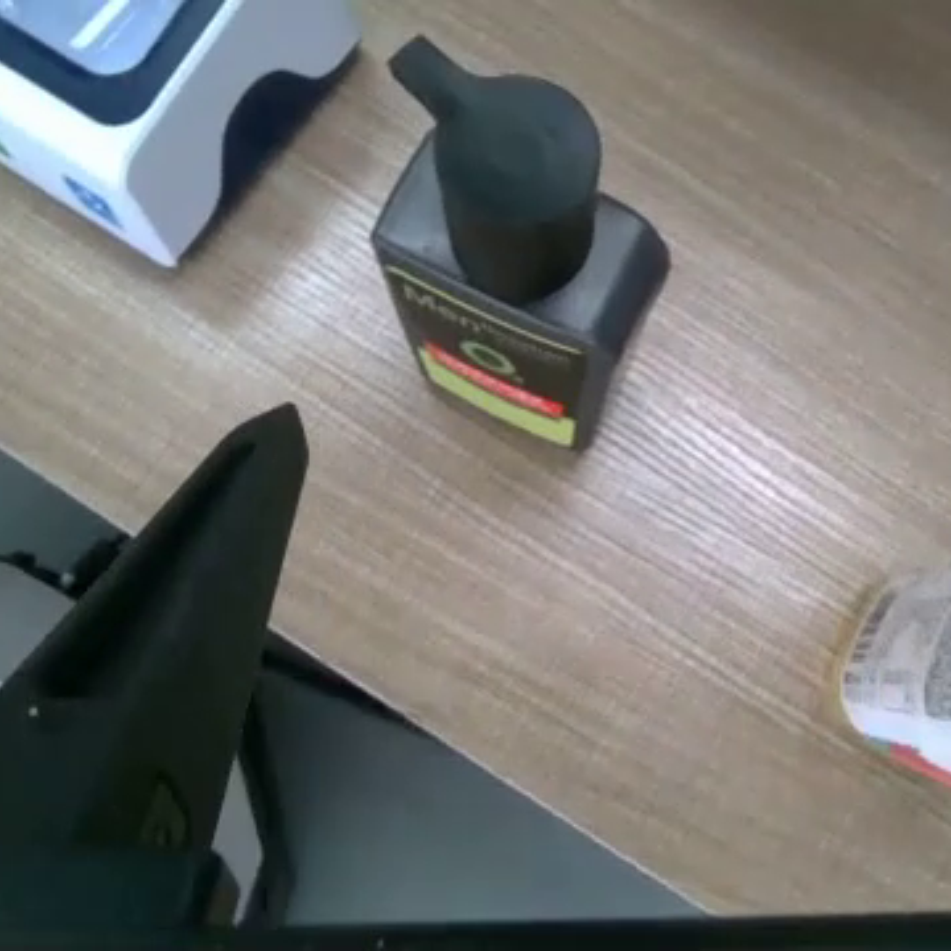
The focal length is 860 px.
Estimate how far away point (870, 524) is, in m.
0.29
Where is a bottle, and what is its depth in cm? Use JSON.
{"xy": [524, 262], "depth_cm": 17.2}
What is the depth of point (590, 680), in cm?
27.2
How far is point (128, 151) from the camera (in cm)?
24.2
